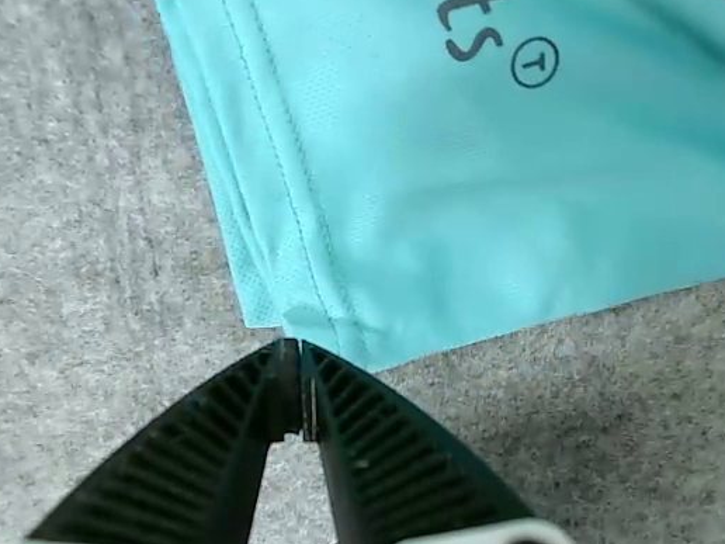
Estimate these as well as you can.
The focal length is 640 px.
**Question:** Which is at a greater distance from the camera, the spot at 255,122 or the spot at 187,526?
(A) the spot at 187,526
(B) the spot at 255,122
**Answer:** B

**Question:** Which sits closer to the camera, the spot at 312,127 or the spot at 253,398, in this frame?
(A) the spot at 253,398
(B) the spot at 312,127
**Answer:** A

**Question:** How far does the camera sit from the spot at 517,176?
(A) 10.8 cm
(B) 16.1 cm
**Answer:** B

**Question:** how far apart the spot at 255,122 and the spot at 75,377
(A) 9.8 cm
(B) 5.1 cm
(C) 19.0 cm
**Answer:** A

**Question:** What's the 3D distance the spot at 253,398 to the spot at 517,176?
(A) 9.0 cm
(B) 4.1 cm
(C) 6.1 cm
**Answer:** A

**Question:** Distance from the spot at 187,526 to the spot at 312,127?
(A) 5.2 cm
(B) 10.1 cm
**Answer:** B

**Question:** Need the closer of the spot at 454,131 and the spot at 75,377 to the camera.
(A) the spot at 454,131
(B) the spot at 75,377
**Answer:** A

